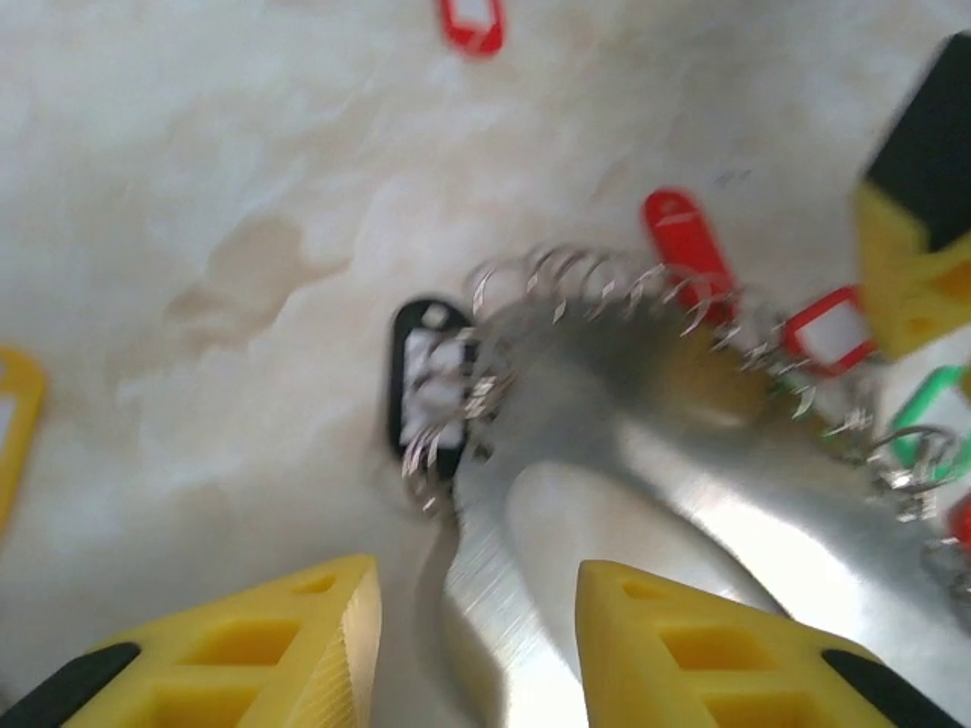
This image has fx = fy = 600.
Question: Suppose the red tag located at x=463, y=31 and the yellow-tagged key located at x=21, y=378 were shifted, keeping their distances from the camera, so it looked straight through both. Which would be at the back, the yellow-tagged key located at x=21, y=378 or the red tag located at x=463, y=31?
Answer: the red tag

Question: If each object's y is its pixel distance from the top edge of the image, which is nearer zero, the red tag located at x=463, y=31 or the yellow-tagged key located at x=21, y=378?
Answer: the red tag

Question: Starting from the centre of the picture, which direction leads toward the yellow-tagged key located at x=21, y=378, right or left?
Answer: left

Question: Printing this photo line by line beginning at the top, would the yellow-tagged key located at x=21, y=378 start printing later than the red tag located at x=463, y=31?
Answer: yes

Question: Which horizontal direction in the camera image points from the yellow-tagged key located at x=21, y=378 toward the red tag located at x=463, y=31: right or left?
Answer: right

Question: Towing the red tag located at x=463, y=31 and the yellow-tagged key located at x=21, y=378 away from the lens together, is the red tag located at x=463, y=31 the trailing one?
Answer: no

